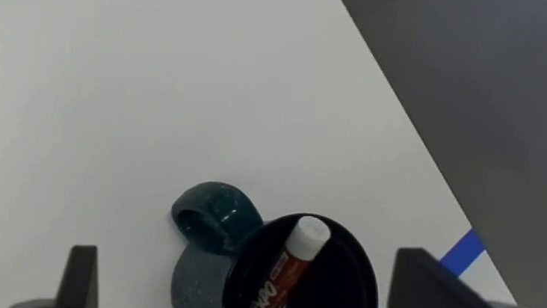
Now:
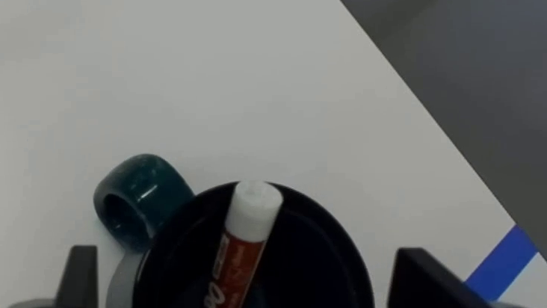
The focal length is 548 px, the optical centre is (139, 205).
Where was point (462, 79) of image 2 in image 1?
[434, 60]
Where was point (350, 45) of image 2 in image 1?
[366, 79]
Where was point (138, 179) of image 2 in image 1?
[222, 206]
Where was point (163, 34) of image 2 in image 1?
[223, 64]
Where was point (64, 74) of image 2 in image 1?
[146, 97]
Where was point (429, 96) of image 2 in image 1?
[402, 71]
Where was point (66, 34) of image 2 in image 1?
[148, 62]
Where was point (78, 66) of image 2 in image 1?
[156, 90]
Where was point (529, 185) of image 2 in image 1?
[478, 160]
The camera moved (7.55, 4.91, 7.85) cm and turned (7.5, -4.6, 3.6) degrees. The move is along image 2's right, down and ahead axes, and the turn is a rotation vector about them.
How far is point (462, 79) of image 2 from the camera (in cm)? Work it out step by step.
In image 1: (434, 60)
Lens distortion: small
Without the rotation = (434, 60) rotated by (-7.5, 4.6, -3.6) degrees = (476, 110)
Parallax in y = 110 − 79 = 31 px
Pixels from centre = 110 − 205 = -95 px
Depth = (focal length × move down − pixels from centre × move ahead) ÷ parallax = (548 × 4.91 − (-95) × 7.85) ÷ 31 = (2690.68 − (-745.75)) ÷ 31 = 3436.43 ÷ 31 = 110.9 cm
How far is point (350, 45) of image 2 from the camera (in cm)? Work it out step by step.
In image 1: (366, 79)
Lens distortion: small
Without the rotation = (366, 79) rotated by (-7.5, 4.6, -3.6) degrees = (407, 134)
Parallax in y = 134 − 45 = 89 px
Pixels from centre = 134 − 205 = -71 px
Depth = (focal length × move down − pixels from centre × move ahead) ÷ parallax = (548 × 4.91 − (-71) × 7.85) ÷ 89 = (2690.68 − (-557.35)) ÷ 89 = 3248.03 ÷ 89 = 36.5 cm
